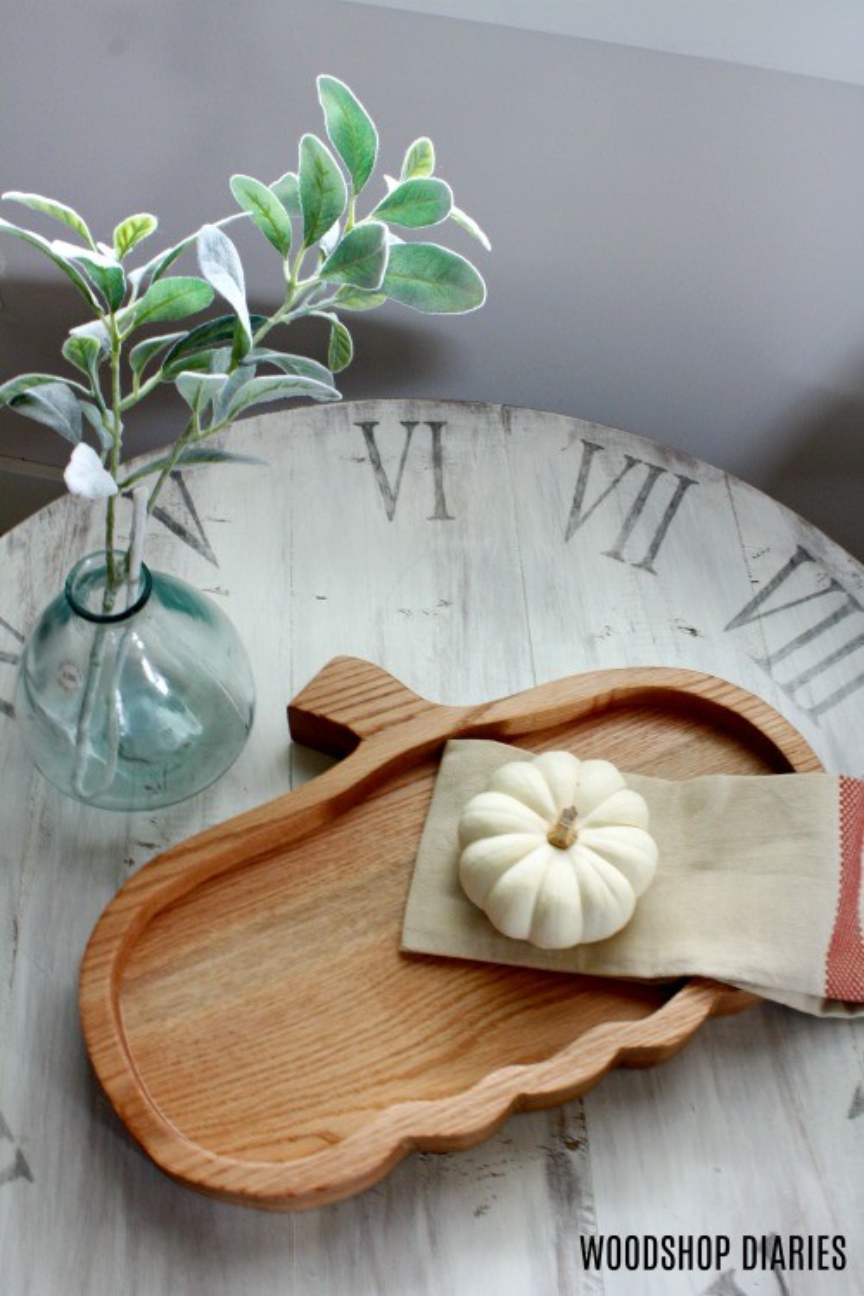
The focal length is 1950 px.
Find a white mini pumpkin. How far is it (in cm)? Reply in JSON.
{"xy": [557, 851], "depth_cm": 91.1}
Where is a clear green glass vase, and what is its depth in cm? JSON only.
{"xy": [133, 690], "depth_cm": 92.5}
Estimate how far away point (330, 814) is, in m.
0.965
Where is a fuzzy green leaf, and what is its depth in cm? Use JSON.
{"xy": [189, 462], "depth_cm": 85.0}
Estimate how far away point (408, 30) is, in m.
1.115
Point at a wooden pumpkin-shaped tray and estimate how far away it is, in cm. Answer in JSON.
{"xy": [325, 980], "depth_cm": 90.9}
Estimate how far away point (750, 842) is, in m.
0.937
